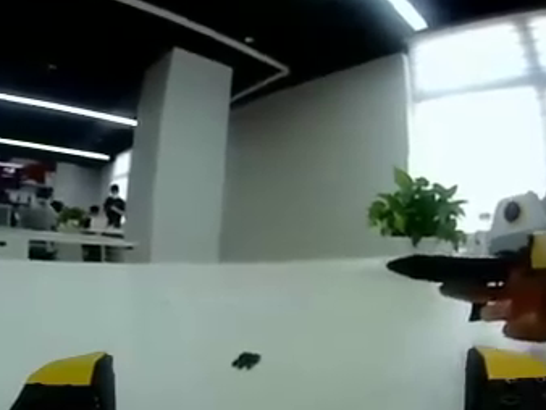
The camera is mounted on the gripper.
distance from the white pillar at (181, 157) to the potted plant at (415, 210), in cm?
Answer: 210.2 centimeters.
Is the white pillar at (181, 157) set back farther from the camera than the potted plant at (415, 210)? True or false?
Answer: True.
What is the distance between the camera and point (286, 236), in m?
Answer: 3.143 meters.
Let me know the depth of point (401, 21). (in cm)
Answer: 243.7 centimeters.
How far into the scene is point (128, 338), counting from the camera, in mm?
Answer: 311 millimeters.
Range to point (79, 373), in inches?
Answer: 3.2 inches.
